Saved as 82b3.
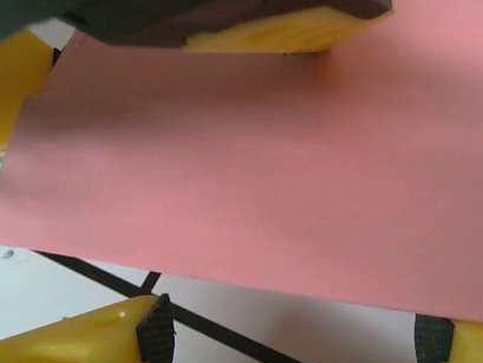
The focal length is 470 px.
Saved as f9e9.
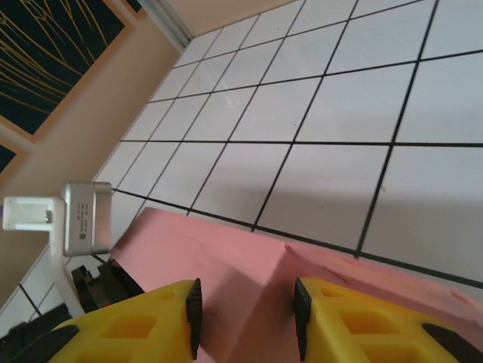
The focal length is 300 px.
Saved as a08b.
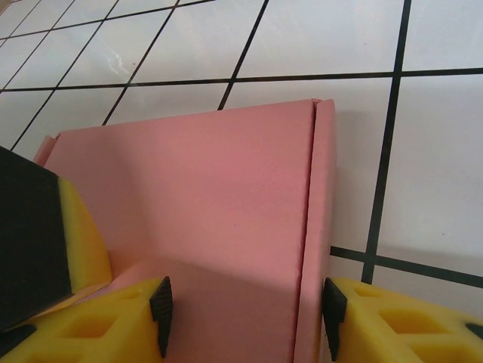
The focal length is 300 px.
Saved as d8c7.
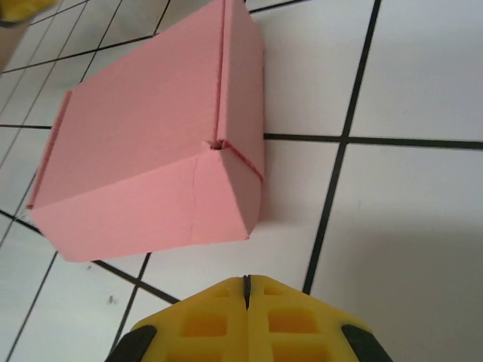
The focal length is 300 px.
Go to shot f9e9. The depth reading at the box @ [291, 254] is 9.2 cm.
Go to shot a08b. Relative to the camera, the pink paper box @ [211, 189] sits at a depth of 11.1 cm.
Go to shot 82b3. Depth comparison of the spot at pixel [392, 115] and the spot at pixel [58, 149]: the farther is the spot at pixel [58, 149].
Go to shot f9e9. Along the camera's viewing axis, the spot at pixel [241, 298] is 8.8 cm out.
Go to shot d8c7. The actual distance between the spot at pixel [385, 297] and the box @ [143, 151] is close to 12.1 cm.
